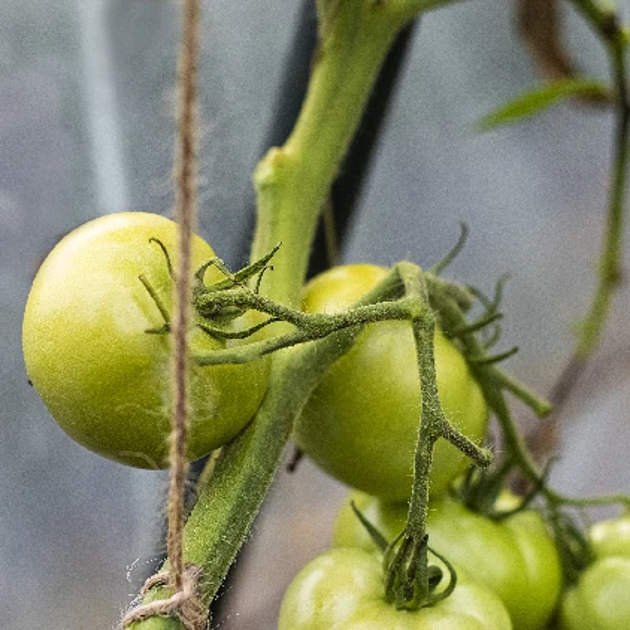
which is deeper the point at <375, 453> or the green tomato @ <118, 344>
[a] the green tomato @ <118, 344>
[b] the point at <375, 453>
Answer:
b
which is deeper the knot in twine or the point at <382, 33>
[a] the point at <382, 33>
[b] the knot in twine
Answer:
a
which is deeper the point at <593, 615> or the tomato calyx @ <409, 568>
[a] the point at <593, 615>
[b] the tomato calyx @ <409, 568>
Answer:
a
